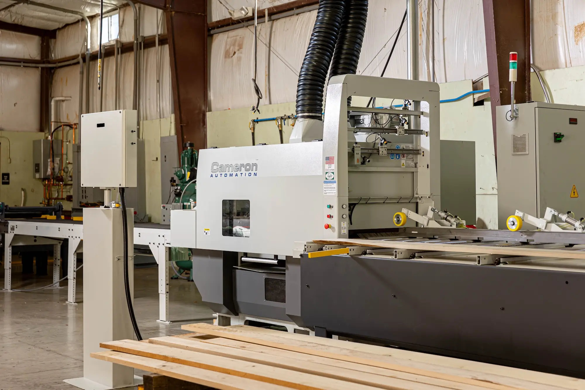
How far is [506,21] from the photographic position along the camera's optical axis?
5.10 metres

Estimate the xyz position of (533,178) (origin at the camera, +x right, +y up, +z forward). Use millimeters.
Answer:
(1668, 114, 4352)

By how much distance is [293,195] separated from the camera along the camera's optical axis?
3521 mm

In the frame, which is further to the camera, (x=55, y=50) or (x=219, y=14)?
(x=55, y=50)

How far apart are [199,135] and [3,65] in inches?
186

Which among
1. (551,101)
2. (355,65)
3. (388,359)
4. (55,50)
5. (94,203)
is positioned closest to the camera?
(388,359)

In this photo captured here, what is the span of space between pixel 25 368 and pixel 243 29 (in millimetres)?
5295

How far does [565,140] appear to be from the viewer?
443 cm

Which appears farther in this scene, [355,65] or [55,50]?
[55,50]

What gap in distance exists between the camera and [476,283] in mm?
2469

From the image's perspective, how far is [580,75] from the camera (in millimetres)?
5008

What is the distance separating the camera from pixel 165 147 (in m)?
8.47

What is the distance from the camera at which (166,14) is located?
26.1 ft

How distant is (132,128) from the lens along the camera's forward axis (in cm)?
355

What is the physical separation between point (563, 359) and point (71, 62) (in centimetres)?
1023

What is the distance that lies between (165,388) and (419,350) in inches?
43.2

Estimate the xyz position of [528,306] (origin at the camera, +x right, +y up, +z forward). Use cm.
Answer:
(87, -41, 231)

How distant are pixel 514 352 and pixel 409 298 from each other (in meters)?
0.50

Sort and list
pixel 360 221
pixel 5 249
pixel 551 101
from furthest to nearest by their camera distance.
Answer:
pixel 5 249 > pixel 551 101 > pixel 360 221

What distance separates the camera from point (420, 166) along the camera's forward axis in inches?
143

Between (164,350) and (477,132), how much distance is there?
151 inches

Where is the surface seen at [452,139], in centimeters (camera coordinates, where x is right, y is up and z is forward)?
(148, 51, 578)
